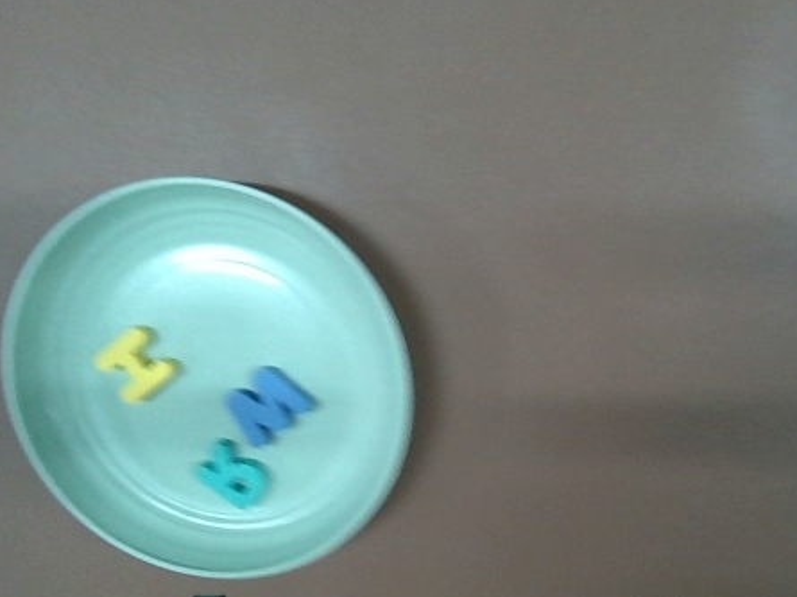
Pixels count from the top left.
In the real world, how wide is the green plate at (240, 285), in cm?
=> My estimate is 19.9 centimeters.
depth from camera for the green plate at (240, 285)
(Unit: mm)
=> Close to 341 millimeters.
